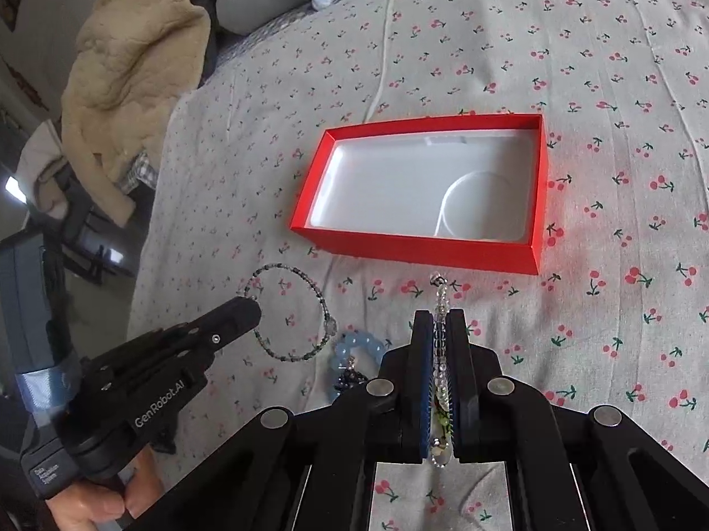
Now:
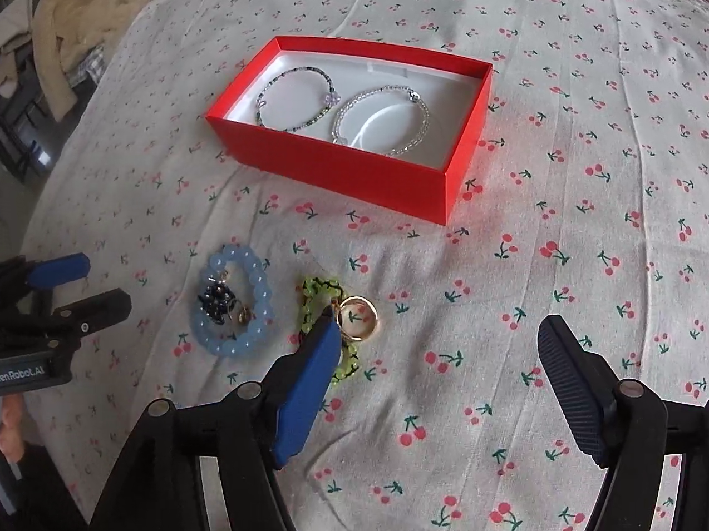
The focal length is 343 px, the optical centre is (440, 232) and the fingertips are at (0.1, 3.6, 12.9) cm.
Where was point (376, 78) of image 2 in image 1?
[437, 150]
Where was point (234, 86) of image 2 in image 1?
[306, 189]
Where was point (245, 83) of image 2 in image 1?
[314, 183]
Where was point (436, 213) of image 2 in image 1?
[528, 268]
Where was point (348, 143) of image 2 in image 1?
[433, 225]
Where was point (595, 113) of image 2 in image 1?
[644, 119]
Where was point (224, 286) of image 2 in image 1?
[355, 371]
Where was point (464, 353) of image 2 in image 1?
[576, 386]
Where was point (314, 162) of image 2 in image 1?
[408, 249]
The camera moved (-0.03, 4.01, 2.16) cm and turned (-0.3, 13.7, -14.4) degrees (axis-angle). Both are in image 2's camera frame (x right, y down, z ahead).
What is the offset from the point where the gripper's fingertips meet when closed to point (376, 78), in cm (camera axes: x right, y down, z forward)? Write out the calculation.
Match in image 1: (437, 150)
Lens distortion: too large to triangulate
Depth by eye ≈ 21.7 cm
Right of the camera ≈ -4.4 cm
Down from the camera ≈ -10.7 cm
Offset = (right, down, depth) - fingertips = (-4.4, -10.7, 21.7) - (0.1, 3.6, 12.9) = (-4.5, -14.3, 8.8) cm
Between the fingers? no
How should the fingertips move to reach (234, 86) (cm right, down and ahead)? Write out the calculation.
Match in image 1: (306, 189)
Lens distortion: too large to triangulate
Depth by eye ≈ 19.9 cm
Right of the camera ≈ -15.0 cm
Down from the camera ≈ -10.6 cm
Offset = (right, down, depth) - fingertips = (-15.0, -10.6, 19.9) - (0.1, 3.6, 12.9) = (-15.1, -14.2, 7.0) cm
Between the fingers? no
